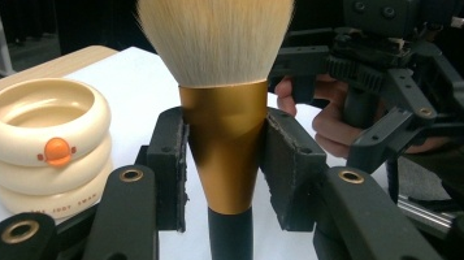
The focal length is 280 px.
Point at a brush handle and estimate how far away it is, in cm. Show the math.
Position in the image: (230, 226)
Edge pixels: (209, 238), (252, 238)
Size in the image = 252 − 209 = 43 px
True size ≈ 1.5 cm
Depth = focal length × true size / size in the image = 280 × 1.5 / 43 = 9.8 cm
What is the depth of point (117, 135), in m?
0.362
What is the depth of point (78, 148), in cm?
22.0
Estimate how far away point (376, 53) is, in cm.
18.3
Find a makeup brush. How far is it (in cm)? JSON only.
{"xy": [215, 0], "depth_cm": 7.1}
